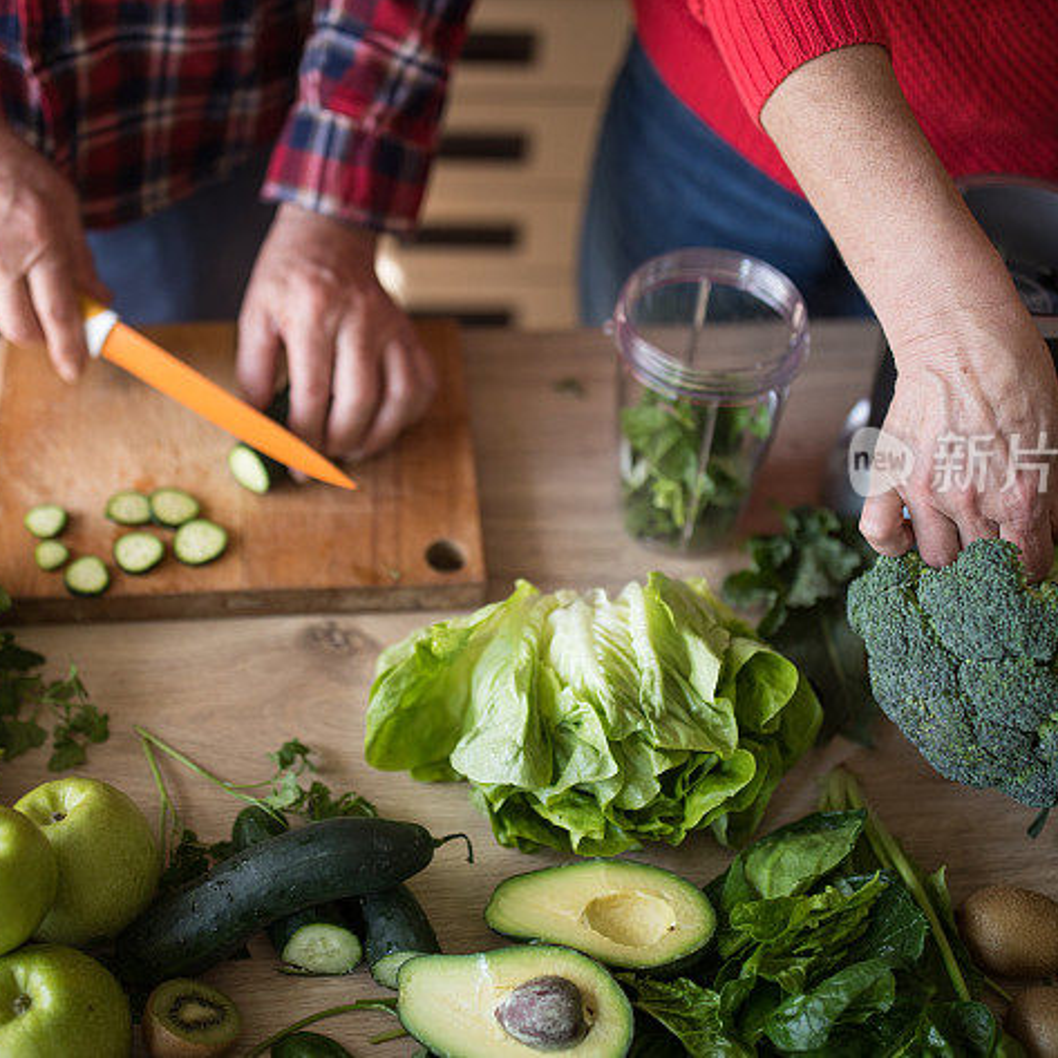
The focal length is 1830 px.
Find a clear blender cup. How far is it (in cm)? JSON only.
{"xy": [701, 390], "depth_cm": 100.3}
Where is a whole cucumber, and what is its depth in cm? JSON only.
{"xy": [269, 891], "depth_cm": 85.2}
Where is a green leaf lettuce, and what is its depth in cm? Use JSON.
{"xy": [598, 714], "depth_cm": 90.3}
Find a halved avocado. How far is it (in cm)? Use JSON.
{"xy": [607, 913], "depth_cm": 88.3}
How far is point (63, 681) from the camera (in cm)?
99.3
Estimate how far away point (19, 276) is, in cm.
106.0
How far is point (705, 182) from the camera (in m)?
1.202
